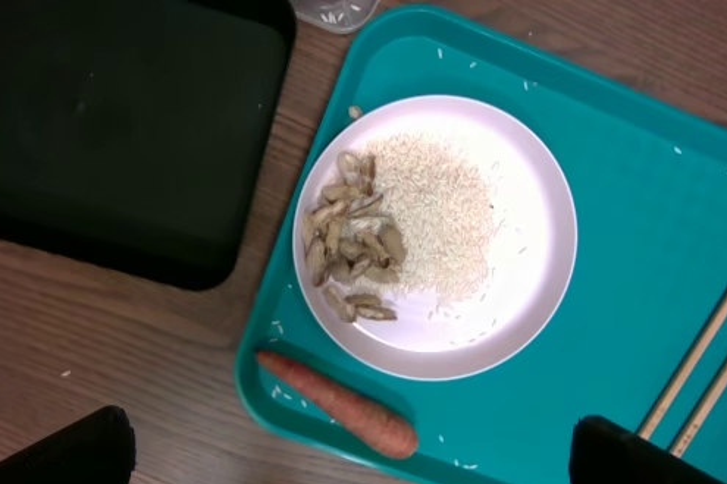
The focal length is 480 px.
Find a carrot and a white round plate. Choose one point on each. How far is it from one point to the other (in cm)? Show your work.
Carrot: pixel (379, 427), depth ≈ 32.0 cm
White round plate: pixel (445, 342), depth ≈ 33.7 cm
Gap across the image ≈ 7.2 cm
Depth gap = 33.7 - 32.0 = 1.7 cm
Distance = √(gap across the image² + depth gap²) = √(7.2² + 1.7²) = 7.4 cm
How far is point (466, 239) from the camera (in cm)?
32.7
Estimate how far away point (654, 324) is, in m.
0.345
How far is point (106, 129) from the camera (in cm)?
31.6
